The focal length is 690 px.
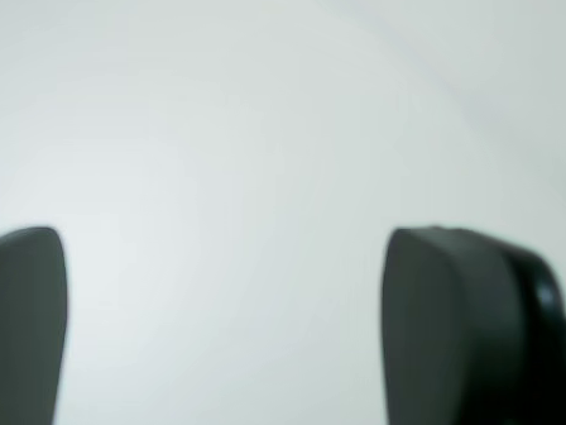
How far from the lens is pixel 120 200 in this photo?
226 millimetres

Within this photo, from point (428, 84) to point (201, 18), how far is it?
96 mm

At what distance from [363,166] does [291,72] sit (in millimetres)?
48

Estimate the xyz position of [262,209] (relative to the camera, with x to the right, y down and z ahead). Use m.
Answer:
(-0.008, 0.000, 0.240)

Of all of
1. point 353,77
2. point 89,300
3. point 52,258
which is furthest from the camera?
point 353,77

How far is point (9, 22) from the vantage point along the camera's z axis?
25.3 centimetres

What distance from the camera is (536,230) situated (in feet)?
0.891

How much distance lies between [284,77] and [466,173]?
0.261 ft

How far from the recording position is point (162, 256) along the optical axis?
0.219 meters

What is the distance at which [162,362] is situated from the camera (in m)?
0.199

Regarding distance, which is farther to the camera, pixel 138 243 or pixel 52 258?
pixel 138 243

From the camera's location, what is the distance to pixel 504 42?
327 millimetres

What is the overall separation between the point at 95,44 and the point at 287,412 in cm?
15.1

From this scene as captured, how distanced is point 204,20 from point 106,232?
0.105m

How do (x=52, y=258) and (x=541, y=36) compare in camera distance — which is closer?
(x=52, y=258)

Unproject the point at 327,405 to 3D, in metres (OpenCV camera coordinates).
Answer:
(0.014, 0.059, 0.207)

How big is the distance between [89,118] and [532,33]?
0.209m

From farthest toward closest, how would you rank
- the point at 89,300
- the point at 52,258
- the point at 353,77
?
the point at 353,77 > the point at 89,300 > the point at 52,258

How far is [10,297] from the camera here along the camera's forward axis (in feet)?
0.290

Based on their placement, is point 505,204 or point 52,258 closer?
point 52,258

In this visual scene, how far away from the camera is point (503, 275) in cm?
8.3

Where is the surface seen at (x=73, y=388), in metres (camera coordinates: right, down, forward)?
(-0.060, 0.050, 0.187)

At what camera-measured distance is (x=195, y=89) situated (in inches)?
10.27
